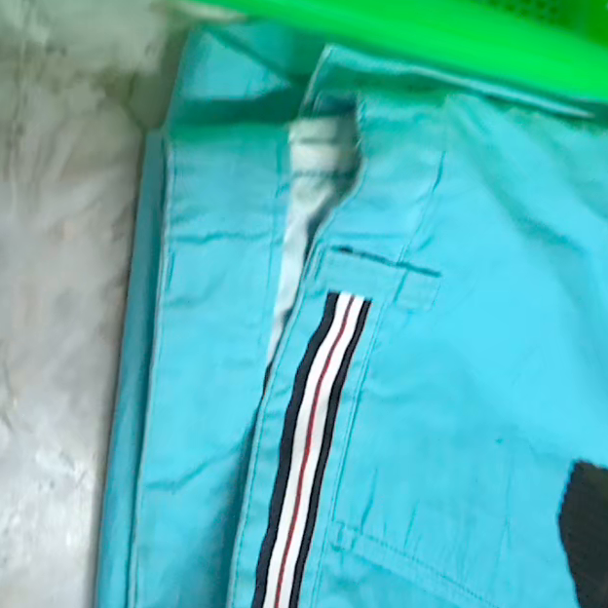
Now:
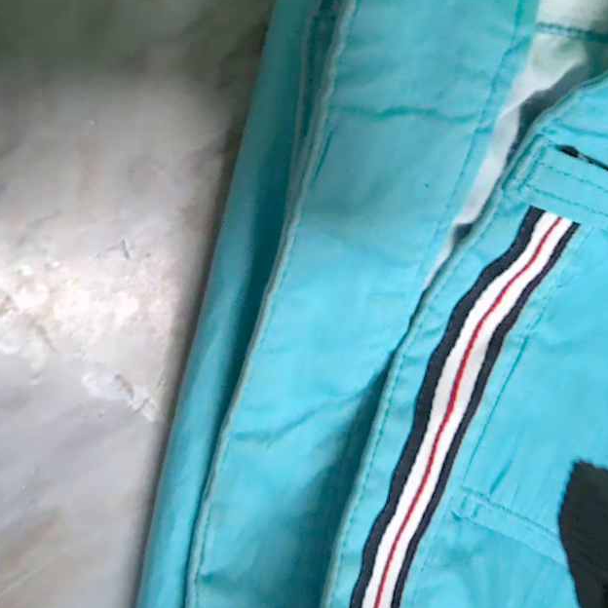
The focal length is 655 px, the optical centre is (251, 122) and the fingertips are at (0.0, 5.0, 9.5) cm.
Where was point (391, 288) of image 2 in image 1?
[239, 357]
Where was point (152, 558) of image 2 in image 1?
[100, 601]
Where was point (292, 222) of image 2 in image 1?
[159, 316]
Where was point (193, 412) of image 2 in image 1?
[117, 473]
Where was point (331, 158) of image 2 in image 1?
[176, 271]
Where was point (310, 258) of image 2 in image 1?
[175, 340]
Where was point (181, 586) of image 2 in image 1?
out of view
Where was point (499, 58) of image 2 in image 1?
[272, 196]
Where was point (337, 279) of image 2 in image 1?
[198, 354]
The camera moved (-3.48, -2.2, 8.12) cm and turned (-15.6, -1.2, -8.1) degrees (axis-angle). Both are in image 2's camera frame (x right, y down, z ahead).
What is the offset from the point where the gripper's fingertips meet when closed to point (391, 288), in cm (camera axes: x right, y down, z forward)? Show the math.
Match in image 1: (239, 357)
Lens distortion: small
Corrected for the turn = (239, 357) rotated by (15.6, 1.2, 8.1) degrees = (234, 167)
Shift in x = 234 - 391 = -157 px
Pixels from centre = 234 - 251 = -17 px
Depth = (focal length · move right - pixels from centre · move ahead) / shift = (655 · (-3.48) - (-17) · 8.12) / (-157) = (-2279.4 - (-138.04)) / (-157) = -2141.36 / (-157) = 13.6 cm
Right of the camera ≈ 2.9 cm
Down from the camera ≈ 3.2 cm
From the fingertips = (right, down, depth) - fingertips = (2.9, 3.2, 13.6) - (0.0, 5.0, 9.5) = (2.9, -1.8, 4.1) cm
Between the fingers? no
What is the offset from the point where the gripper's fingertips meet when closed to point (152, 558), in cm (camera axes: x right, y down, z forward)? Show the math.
Match in image 1: (100, 601)
Lens distortion: small
Corrected for the turn = (100, 601) rotated by (15.6, 1.2, 8.1) degrees = (88, 347)
Shift in y = 347 - 558 = -211 px
Pixels from centre = 347 - 122 = 225 px
Depth = (focal length · move down - pixels from centre · move ahead) / shift = (655 · (-2.2) - 225 · 8.12) / (-211) = (-1441 - 1827) / (-211) = -3268 / (-211) = 15.5 cm
Right of the camera ≈ -2.3 cm
Down from the camera ≈ 9.6 cm
From the fingertips = (right, down, depth) - fingertips = (-2.3, 9.6, 15.5) - (0.0, 5.0, 9.5) = (-2.3, 4.6, 6.0) cm
Between the fingers? no
